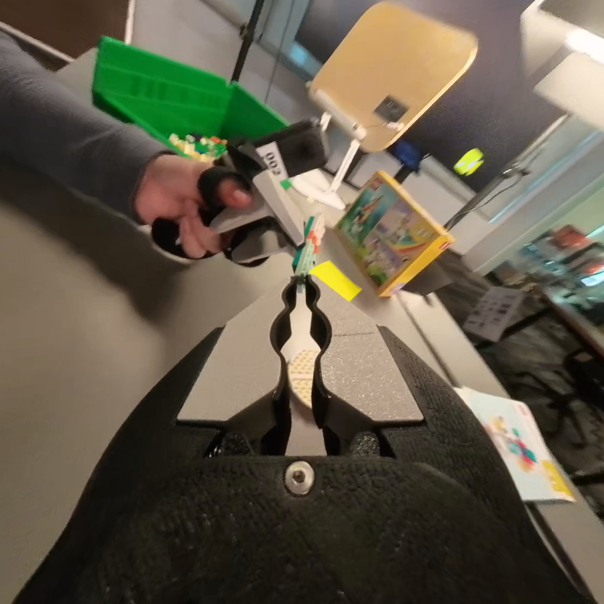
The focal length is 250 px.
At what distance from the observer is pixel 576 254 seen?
464.7 cm

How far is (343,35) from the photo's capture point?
1180 mm

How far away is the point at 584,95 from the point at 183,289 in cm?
85.6

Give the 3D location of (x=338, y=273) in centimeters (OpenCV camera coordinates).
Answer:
(6.3, -5.0, 43.7)

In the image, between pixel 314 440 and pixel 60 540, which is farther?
pixel 314 440

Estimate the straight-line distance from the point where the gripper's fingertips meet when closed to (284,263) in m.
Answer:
0.22

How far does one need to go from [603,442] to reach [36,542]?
381.3 cm

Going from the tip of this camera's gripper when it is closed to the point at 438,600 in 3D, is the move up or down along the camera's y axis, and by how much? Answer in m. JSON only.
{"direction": "down", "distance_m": 0.057}

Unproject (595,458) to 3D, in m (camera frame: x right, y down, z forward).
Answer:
(2.484, 1.321, 2.143)

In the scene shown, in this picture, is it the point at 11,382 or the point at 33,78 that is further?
the point at 33,78

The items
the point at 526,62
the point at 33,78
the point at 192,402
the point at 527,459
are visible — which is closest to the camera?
the point at 192,402

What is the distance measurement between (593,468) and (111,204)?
334.8 centimetres

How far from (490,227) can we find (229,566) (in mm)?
5738

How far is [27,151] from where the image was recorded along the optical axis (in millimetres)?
226

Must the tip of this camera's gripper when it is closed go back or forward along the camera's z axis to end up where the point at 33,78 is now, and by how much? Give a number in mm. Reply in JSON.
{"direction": "forward", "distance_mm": 63}

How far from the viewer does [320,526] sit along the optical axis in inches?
1.73

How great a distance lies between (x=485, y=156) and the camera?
1.75m

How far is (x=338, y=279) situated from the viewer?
0.42 metres

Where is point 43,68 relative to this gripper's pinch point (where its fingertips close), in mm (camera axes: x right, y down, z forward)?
(-240, -204, 83)

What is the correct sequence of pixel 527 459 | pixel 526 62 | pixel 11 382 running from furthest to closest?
pixel 526 62 > pixel 527 459 > pixel 11 382

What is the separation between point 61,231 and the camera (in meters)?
0.22

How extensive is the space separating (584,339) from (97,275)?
2427mm

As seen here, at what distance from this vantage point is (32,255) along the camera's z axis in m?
0.19

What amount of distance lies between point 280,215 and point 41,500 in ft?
0.64

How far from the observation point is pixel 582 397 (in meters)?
1.96

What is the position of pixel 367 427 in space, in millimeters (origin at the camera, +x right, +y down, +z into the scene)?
(17, 32, 64)

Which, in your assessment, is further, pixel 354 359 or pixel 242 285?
pixel 242 285
